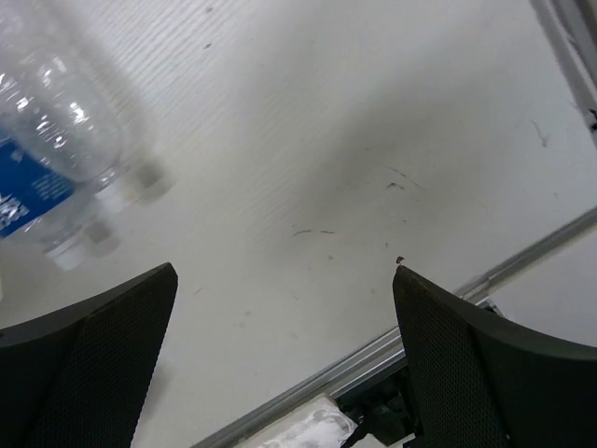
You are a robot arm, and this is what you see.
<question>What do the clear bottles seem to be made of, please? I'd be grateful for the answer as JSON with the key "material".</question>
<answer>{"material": "plastic"}</answer>
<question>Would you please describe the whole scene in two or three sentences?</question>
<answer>The camera looks down on a pale, scuffed surface with small dark marks on it, and two dark gripper fingers reach in from the bottom of the view. Clear bottles lie at the upper left, one with a blue label. Past the surface's edge at the bottom, there is a dark area with a white, crumpled-looking item in it.</answer>
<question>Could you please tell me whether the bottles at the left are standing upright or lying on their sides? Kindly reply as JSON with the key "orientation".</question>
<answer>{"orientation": "lying on their sides"}</answer>
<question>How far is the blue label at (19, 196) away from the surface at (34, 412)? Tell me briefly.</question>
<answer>Roughly 22.3 centimetres in a straight line.</answer>
